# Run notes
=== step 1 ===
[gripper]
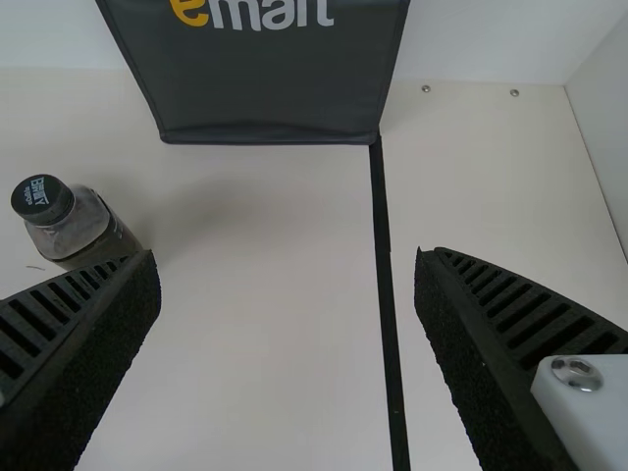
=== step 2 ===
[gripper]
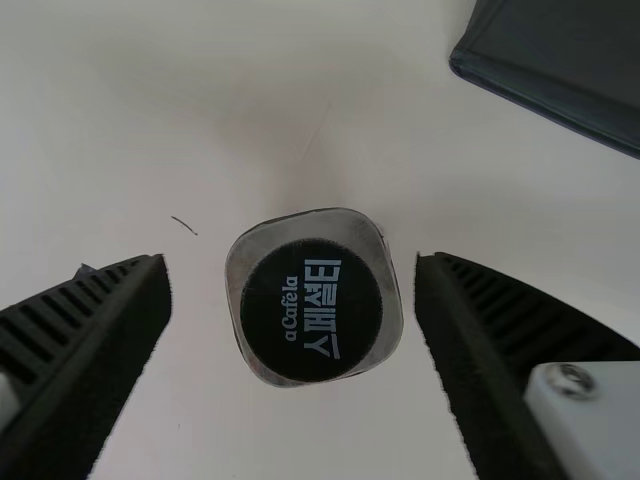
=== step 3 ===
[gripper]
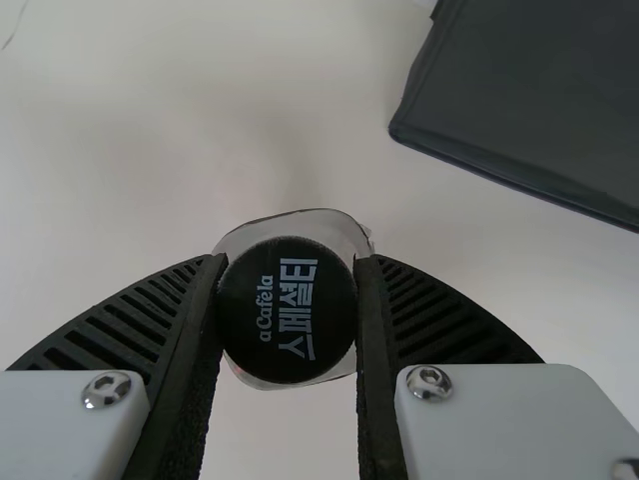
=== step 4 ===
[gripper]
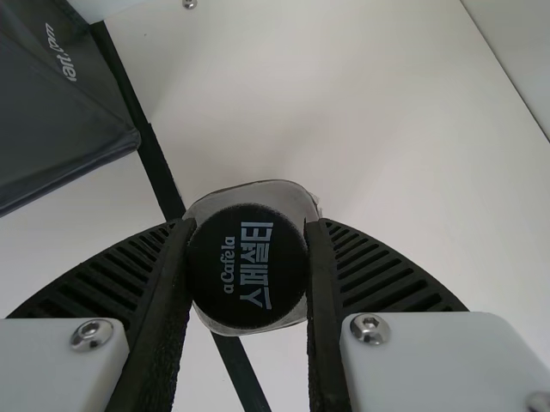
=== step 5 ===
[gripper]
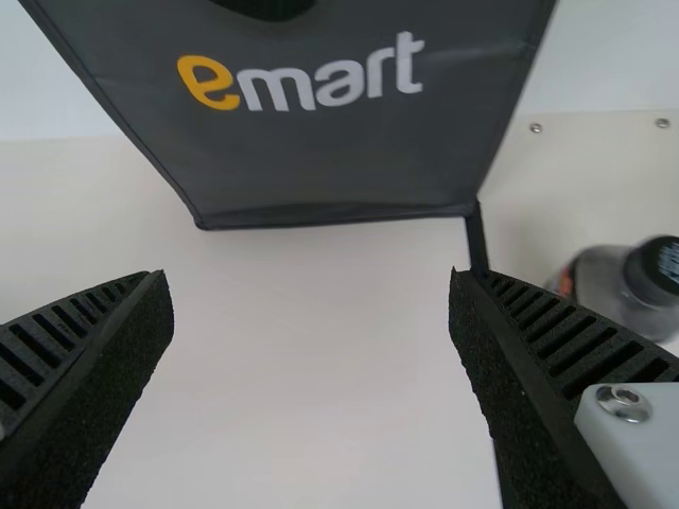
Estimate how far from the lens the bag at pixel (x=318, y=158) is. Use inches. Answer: 13.1 in.
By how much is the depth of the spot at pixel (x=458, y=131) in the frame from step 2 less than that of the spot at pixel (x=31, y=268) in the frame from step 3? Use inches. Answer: 1.8 in.
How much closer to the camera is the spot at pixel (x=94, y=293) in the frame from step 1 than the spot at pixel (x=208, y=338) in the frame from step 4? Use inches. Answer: 6.8 in.
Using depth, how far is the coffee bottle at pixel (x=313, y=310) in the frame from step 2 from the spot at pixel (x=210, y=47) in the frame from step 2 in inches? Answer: 9.8 in.
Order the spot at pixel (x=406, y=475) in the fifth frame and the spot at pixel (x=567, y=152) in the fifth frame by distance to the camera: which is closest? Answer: The spot at pixel (x=406, y=475) in the fifth frame.
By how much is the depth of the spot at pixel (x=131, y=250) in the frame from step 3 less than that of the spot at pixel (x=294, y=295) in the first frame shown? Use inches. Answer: 4.5 in.
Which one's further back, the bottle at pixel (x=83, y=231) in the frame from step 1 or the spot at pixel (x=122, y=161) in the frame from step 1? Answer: The spot at pixel (x=122, y=161) in the frame from step 1.
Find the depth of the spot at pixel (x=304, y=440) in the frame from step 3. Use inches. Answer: 11.9 in.
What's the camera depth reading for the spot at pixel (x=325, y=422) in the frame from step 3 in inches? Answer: 12.0 in.
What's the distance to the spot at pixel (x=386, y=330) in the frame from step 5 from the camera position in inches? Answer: 15.5 in.
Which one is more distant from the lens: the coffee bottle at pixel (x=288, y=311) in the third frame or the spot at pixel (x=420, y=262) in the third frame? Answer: The spot at pixel (x=420, y=262) in the third frame.
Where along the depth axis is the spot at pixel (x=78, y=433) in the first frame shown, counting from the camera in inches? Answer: 2.9 in.
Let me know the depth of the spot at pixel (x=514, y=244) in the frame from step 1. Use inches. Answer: 19.1 in.
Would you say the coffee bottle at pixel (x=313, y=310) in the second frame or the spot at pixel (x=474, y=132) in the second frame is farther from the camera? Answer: The spot at pixel (x=474, y=132) in the second frame.
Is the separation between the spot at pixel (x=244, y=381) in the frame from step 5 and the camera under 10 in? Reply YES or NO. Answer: NO.
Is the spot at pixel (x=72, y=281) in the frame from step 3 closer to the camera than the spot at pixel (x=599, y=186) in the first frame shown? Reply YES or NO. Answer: YES.
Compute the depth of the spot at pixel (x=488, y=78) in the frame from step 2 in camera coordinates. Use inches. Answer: 10.6 in.
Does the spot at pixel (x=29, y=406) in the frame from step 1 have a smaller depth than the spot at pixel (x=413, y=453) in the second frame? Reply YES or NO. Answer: YES.
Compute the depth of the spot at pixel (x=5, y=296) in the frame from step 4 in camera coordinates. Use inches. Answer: 10.8 in.
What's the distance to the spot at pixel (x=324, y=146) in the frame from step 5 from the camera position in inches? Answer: 12.5 in.
